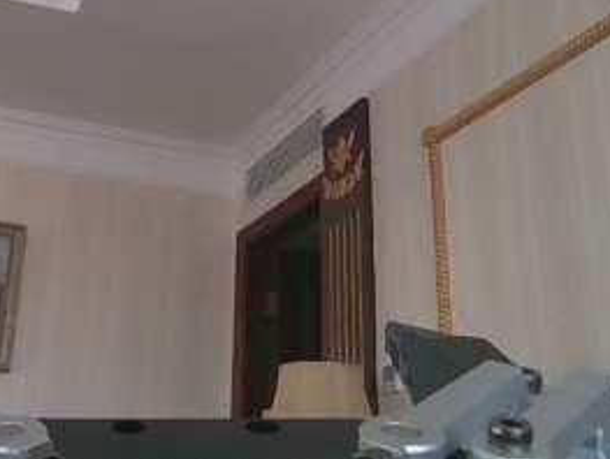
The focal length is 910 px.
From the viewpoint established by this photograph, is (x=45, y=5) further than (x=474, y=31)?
Yes

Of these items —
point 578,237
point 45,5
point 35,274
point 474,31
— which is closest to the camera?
point 578,237

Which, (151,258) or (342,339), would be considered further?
(151,258)

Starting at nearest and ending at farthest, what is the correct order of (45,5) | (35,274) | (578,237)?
(578,237) < (45,5) < (35,274)

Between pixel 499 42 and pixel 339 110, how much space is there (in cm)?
88.6

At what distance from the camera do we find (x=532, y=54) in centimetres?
239.5

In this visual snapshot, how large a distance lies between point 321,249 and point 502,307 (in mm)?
1171

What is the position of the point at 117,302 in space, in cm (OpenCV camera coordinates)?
(-78.5, 30.8, 379.3)

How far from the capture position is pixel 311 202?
11.253 ft

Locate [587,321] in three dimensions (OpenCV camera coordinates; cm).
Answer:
(59.2, 18.9, 212.2)

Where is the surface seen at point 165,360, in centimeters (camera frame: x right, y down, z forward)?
(-58.2, 54.5, 382.4)

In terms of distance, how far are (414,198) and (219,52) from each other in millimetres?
984

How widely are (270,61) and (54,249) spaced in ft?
3.97

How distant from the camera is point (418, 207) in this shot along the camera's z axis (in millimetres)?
2792

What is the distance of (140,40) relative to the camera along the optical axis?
321.2 centimetres

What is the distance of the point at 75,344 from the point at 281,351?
32.87 inches

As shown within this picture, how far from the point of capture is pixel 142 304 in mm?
3842

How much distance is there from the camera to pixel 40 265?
3.69m

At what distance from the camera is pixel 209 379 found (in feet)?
12.76

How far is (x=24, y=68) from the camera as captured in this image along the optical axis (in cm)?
339.9

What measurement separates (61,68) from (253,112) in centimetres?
84.4

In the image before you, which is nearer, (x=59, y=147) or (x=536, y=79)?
(x=536, y=79)

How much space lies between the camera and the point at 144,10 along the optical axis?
3.02 meters
